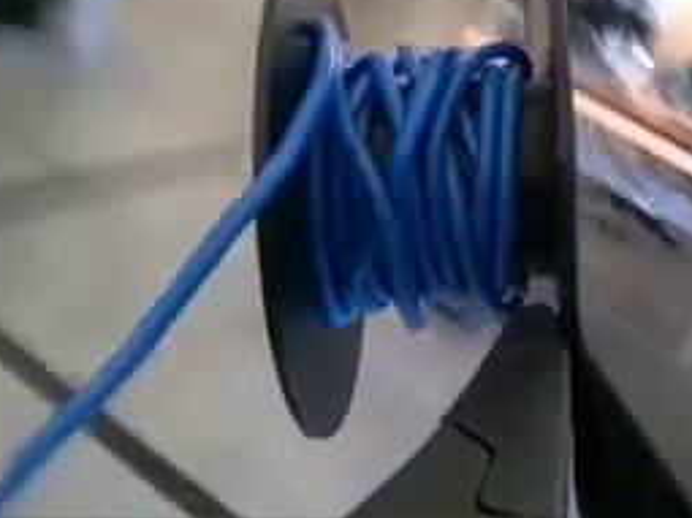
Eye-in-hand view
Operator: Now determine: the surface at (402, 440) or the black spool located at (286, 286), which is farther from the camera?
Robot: the surface at (402, 440)
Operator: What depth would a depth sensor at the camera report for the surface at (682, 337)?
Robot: 3.04 meters
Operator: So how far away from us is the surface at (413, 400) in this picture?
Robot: 2.30 meters
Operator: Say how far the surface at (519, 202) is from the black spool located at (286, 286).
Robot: 0.03 meters
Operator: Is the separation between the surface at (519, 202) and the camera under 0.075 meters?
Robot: no
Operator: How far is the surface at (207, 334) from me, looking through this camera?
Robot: 2.22 meters
